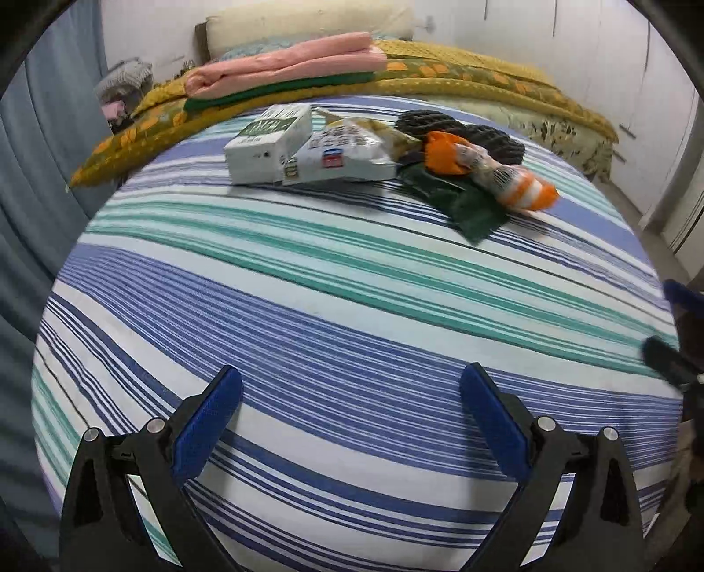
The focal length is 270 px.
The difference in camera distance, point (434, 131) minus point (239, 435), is 75 mm.
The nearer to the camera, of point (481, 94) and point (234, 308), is point (234, 308).
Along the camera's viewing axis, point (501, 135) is 191 mm out.
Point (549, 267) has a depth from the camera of 153 mm.
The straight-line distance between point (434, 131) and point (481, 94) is 499 mm.
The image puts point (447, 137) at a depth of 167 mm.
